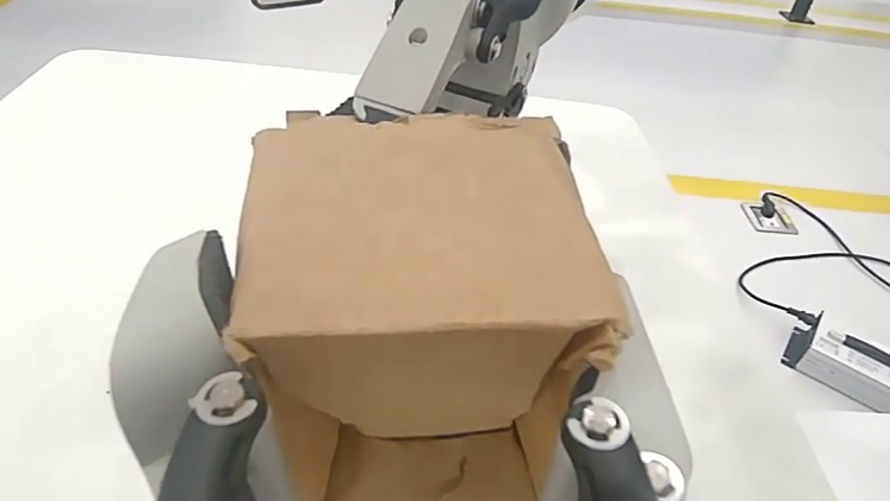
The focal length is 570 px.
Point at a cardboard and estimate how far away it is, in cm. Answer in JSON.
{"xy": [424, 297], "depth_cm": 10.2}
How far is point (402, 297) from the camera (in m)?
0.102
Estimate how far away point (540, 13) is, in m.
0.211
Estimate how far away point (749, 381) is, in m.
0.336
